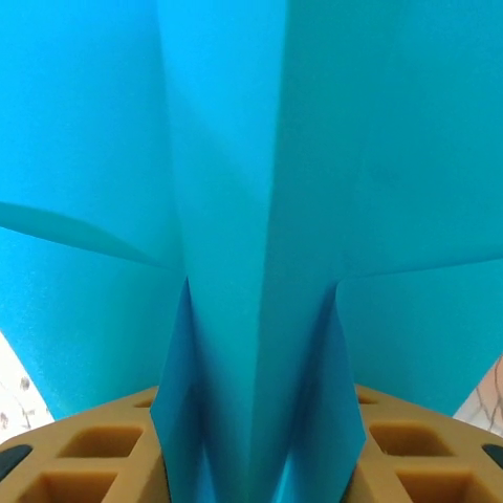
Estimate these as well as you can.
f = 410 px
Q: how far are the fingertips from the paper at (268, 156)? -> ~5.6 centimetres.
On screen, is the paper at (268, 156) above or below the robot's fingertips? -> Above.
